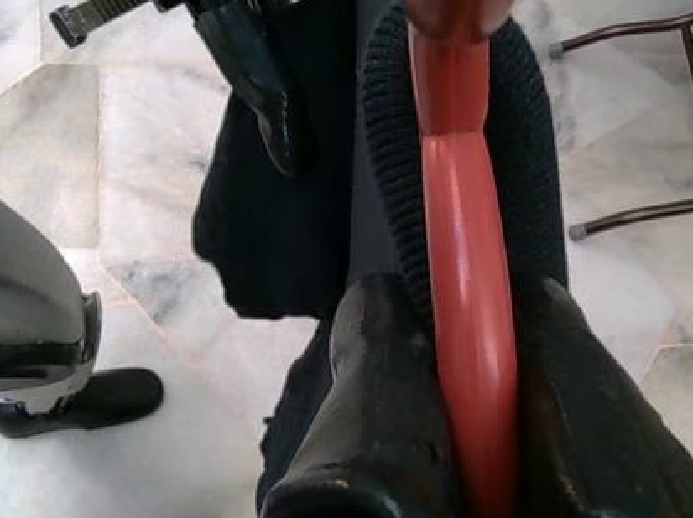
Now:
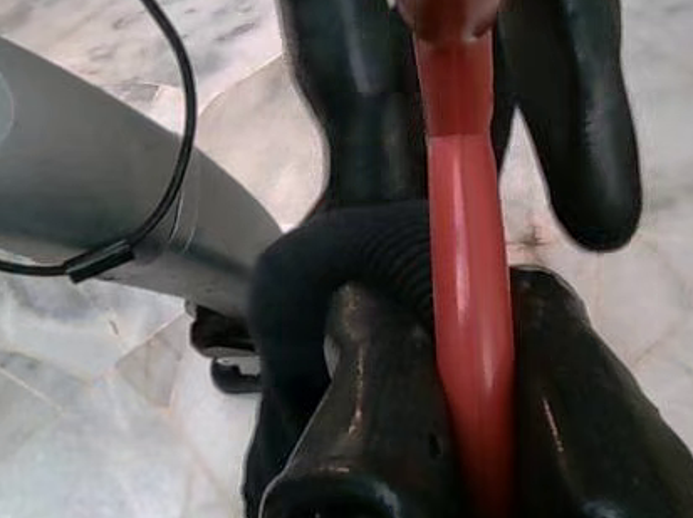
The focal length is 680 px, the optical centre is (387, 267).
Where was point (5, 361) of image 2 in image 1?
out of view
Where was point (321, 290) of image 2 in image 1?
moved
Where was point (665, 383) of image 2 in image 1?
hidden
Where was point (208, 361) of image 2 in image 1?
out of view
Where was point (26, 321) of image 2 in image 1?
out of view
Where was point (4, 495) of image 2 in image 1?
out of view
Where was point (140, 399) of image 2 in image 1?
out of view
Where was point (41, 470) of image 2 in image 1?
out of view
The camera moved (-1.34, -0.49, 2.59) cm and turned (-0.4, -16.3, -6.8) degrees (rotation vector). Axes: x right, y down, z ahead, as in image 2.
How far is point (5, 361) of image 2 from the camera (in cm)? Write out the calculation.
Match in image 1: out of view, so can't triangulate
Estimated depth ≈ 90.3 cm
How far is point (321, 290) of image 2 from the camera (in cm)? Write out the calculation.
Match in image 1: it moved, so can't triangulate
Estimated depth ≈ 10.5 cm
